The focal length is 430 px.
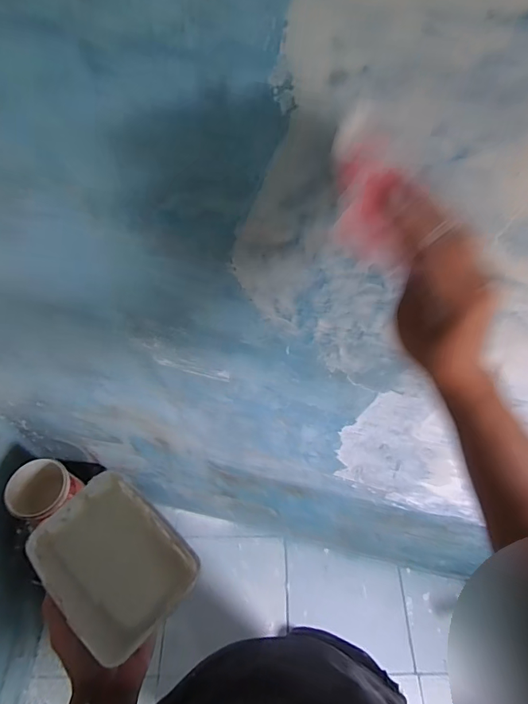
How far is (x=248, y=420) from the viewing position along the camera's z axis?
0.813 metres

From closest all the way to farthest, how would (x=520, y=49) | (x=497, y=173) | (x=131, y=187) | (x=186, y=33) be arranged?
(x=520, y=49), (x=186, y=33), (x=497, y=173), (x=131, y=187)

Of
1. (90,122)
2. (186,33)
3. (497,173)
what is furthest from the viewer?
(90,122)

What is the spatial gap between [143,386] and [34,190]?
0.422 m

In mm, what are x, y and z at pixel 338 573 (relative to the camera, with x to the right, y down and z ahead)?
(261, 773, 1488)

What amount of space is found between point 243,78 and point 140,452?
989 millimetres

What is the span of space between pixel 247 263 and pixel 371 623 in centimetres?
143.2

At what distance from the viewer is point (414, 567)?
4.775 feet

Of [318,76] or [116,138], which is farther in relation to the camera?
[116,138]

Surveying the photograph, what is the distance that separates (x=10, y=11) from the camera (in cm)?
33.0

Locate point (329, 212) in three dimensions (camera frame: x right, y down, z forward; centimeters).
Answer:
(6.2, -13.3, 40.7)

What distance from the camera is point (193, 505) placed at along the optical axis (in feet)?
4.770

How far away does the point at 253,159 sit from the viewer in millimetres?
381

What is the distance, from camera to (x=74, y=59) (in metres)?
0.341

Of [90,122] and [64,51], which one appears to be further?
[90,122]

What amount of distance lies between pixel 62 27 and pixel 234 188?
0.175 meters

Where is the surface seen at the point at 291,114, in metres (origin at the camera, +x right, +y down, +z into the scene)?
(0.022, -0.190, 0.342)

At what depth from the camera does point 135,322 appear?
637 mm

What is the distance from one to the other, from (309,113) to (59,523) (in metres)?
0.488

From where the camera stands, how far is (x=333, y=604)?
145.3cm

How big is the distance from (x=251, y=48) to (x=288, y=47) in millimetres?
27

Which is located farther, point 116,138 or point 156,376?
point 156,376

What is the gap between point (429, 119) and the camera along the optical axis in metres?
0.317
